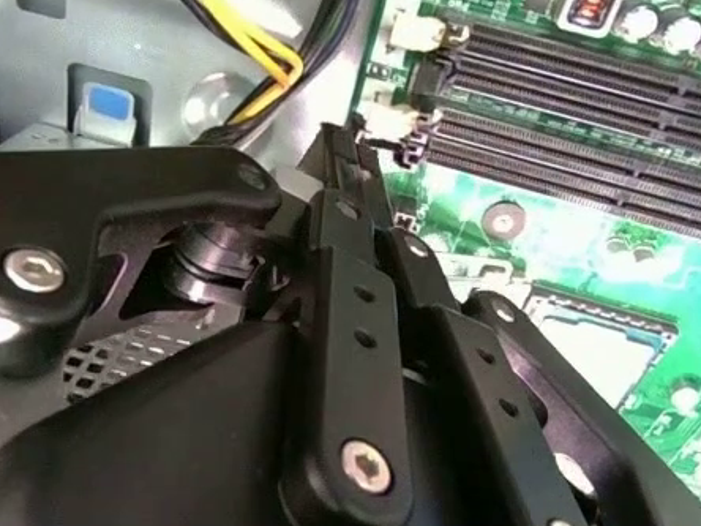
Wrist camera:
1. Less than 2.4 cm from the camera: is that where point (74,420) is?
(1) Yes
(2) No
2
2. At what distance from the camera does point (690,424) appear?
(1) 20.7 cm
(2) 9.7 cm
1
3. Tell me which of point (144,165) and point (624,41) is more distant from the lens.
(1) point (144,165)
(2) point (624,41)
2
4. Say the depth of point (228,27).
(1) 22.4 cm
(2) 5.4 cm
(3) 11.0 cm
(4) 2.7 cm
3
